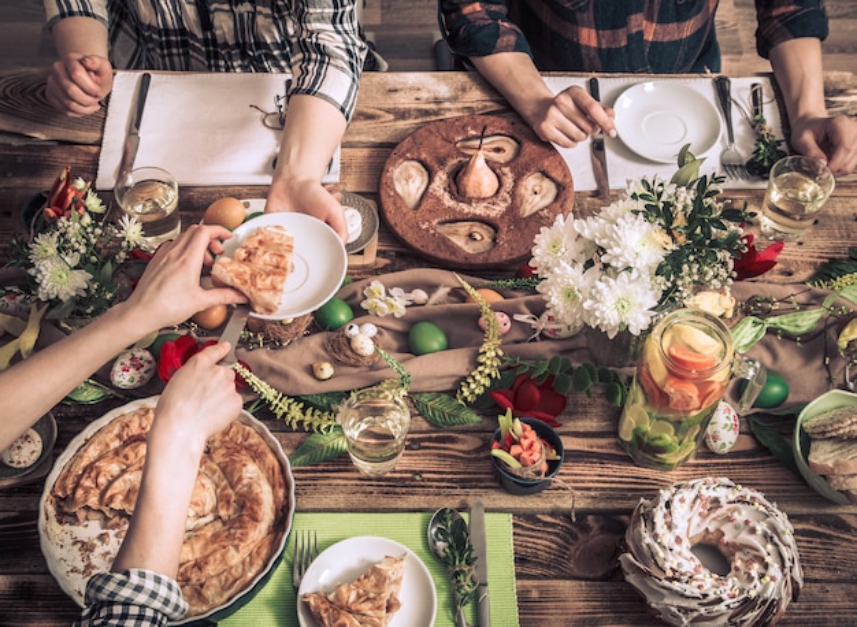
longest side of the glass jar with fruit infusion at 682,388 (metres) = 0.18
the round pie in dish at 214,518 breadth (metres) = 0.28
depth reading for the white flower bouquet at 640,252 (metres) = 1.26
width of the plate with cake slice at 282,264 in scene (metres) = 0.16
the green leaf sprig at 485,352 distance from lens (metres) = 1.45
